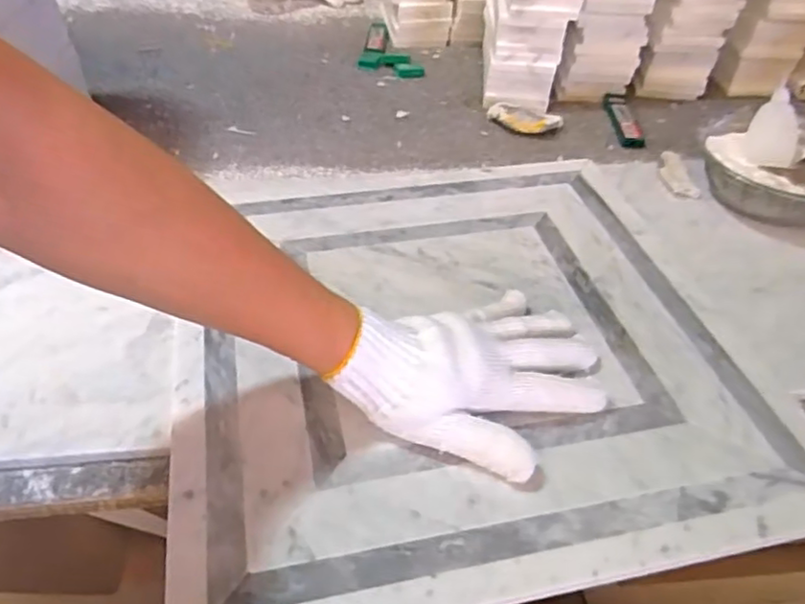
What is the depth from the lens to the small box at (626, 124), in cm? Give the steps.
Opposite edges: (611, 93), (636, 148)
Physical size across the line of sight ≈ 6.9 cm
Size in pixels = √((636 - 611)² + (148 - 93)²) = 60 px
Focal length ≈ 650 px
Distance from the camera = focal length × physical size / size in pixels = 650 × 6.9 / 60 = 74.8 cm
